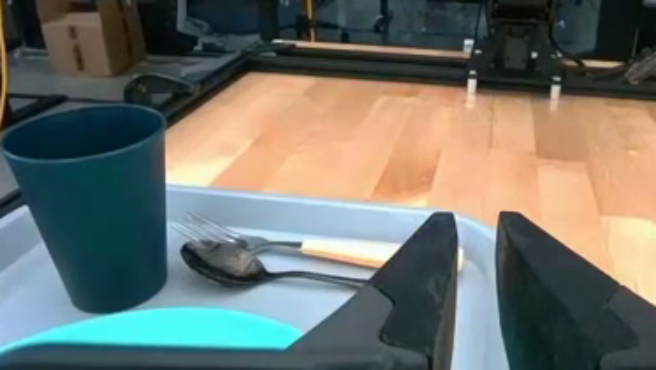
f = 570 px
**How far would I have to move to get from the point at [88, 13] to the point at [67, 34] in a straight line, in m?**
Roughly 0.192 meters

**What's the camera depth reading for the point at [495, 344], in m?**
Roughly 0.327 meters

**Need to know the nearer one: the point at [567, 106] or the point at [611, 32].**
The point at [567, 106]

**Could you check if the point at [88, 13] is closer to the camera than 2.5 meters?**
No

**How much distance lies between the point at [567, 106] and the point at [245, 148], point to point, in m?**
Roughly 0.400 meters

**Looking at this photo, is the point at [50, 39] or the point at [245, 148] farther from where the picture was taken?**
The point at [50, 39]

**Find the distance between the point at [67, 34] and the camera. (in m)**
Roughly 3.614 meters

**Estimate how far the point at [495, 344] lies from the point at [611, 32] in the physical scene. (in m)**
Roughly 0.997 meters

